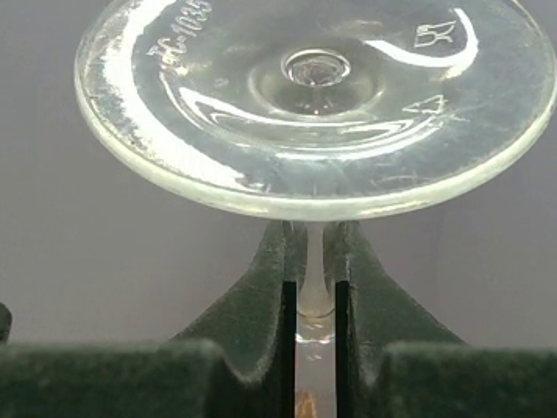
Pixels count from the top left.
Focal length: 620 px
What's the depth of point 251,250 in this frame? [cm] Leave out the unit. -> 72.7
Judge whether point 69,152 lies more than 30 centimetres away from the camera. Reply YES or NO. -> YES
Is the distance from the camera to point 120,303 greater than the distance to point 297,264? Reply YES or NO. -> YES
